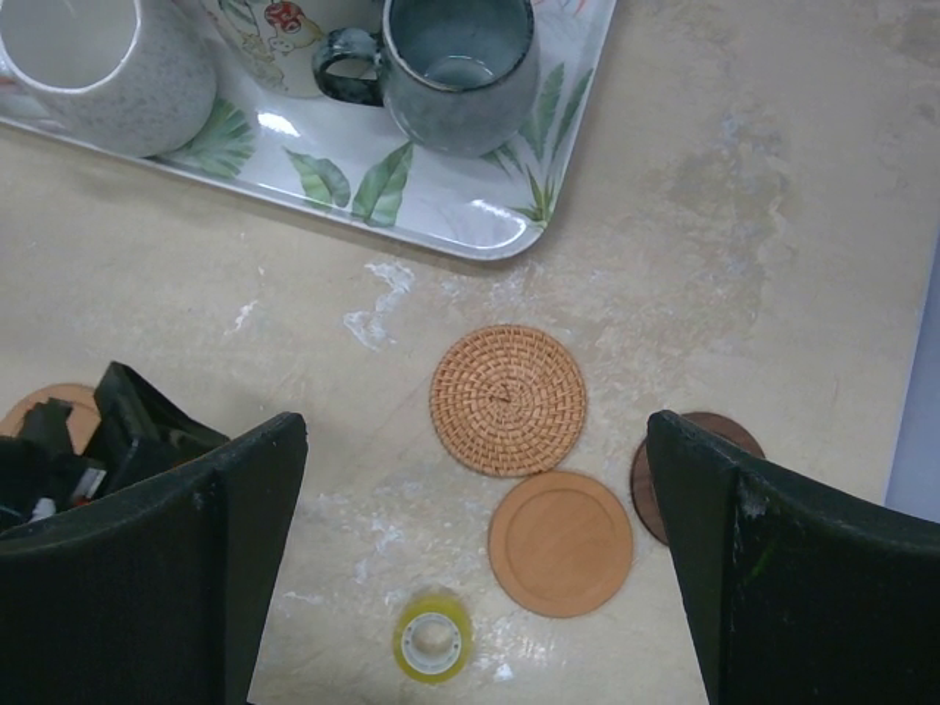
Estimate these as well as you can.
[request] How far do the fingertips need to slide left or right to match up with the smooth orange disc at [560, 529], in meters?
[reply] 0.052 meters to the right
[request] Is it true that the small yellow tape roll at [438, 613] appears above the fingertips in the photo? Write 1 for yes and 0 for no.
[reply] 0
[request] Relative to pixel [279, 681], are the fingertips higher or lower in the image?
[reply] higher
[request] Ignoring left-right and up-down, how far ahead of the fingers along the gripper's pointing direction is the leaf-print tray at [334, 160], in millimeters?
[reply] about 262 millimeters
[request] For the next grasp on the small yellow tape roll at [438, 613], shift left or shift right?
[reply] left
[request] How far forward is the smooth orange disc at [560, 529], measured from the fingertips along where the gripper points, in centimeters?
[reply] about 6.3 centimeters
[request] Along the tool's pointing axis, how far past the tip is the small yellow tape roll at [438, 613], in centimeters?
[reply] about 1.8 centimeters
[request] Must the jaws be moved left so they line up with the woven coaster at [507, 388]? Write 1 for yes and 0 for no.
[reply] 0
